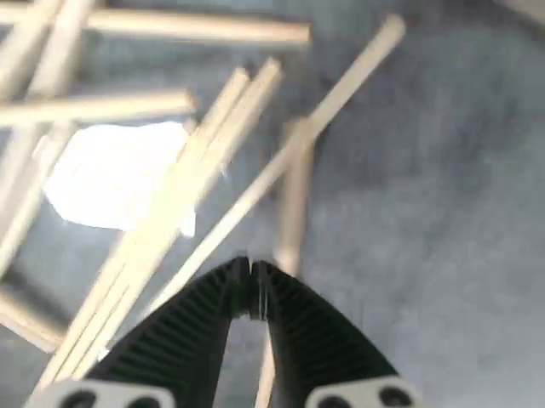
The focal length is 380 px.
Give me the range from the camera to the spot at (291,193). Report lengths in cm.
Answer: About 14.1 centimeters.
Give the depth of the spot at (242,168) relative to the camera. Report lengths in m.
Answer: About 0.137 meters.
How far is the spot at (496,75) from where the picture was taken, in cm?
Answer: About 12.1 centimeters.
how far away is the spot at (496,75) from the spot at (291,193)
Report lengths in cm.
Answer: About 7.6 centimeters.
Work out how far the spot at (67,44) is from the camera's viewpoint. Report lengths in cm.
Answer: About 11.7 centimeters.
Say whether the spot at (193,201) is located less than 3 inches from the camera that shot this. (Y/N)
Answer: N.
